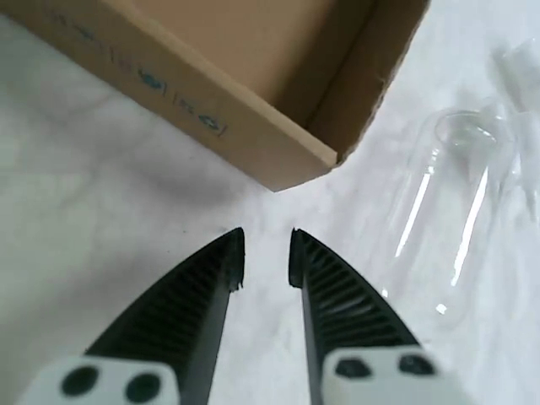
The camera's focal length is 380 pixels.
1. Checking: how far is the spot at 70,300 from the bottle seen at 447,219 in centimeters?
21.9
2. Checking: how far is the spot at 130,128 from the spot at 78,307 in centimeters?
8.3
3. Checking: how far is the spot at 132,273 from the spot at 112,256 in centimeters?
1.1
